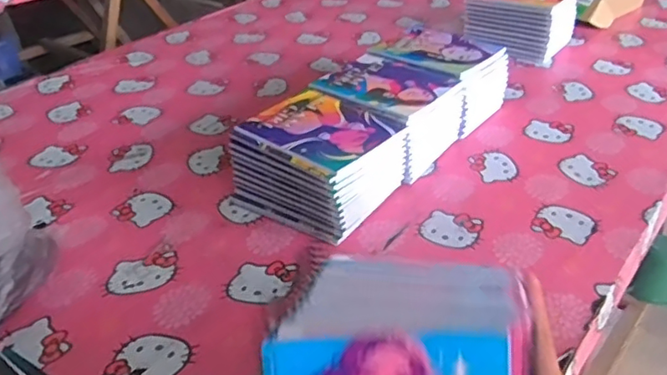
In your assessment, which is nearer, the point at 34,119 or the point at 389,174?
the point at 389,174

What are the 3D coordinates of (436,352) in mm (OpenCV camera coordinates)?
(63, 99, 346)

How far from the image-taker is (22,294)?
723 millimetres

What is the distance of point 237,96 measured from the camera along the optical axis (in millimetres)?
1195

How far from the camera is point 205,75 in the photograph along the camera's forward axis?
129.4 centimetres

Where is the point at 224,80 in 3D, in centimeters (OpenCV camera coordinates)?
(-23.2, -23.4, 126.5)

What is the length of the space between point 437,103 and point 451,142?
104mm

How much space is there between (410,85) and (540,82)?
394 millimetres

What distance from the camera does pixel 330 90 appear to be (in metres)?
0.91

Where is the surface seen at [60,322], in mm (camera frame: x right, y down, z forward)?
(-317, 157, 712)

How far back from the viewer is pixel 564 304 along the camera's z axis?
0.67m

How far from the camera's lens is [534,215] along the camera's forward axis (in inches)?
31.50

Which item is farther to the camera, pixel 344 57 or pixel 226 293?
pixel 344 57

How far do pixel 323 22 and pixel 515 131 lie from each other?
73.0 centimetres

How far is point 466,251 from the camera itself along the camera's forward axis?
0.74m

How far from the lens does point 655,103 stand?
1.04 m

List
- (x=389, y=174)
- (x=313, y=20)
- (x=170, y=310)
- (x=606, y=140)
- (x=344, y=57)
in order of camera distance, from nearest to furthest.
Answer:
(x=170, y=310) < (x=389, y=174) < (x=606, y=140) < (x=344, y=57) < (x=313, y=20)

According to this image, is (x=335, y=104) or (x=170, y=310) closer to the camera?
(x=170, y=310)

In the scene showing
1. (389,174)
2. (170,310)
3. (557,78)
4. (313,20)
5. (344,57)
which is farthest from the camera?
(313,20)

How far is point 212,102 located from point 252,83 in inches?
4.60

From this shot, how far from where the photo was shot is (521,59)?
4.098 feet

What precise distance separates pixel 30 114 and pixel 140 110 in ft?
0.72

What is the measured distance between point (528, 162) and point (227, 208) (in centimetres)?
47.4
